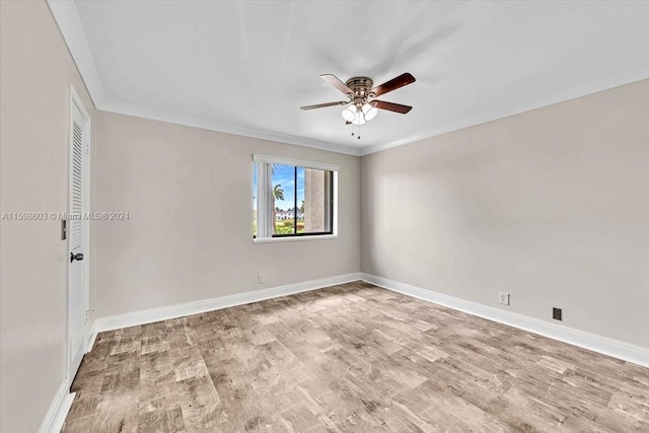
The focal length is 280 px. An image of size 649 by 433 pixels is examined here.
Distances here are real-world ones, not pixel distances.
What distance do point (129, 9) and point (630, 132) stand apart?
3.93 m

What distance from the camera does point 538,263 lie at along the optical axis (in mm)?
2982

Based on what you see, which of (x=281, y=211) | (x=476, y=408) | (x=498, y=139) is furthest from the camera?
(x=281, y=211)

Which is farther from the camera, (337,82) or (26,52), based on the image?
(337,82)

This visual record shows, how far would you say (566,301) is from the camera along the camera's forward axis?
2.79m

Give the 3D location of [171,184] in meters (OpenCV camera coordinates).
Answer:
(-1.86, -0.39, 3.40)

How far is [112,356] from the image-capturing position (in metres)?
2.46

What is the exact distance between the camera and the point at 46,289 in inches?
59.2

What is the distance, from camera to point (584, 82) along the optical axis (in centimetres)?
260

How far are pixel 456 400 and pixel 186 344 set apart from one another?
2381 mm

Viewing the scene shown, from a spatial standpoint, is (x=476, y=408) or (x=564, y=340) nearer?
(x=476, y=408)

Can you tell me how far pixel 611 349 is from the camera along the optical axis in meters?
2.50

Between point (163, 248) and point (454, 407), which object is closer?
point (454, 407)

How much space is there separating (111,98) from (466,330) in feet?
14.9

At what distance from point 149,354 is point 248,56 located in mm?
2692

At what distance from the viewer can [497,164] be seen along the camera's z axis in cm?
331

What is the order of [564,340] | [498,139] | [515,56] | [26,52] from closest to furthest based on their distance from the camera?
[26,52], [515,56], [564,340], [498,139]

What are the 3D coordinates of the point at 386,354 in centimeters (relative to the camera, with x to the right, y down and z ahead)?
(56, 125, 253)

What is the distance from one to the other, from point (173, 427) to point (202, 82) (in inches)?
106

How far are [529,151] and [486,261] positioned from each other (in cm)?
133

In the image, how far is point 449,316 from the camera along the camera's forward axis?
135 inches

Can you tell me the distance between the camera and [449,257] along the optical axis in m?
3.81

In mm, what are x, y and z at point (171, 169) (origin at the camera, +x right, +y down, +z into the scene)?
(-1858, -568, 3406)
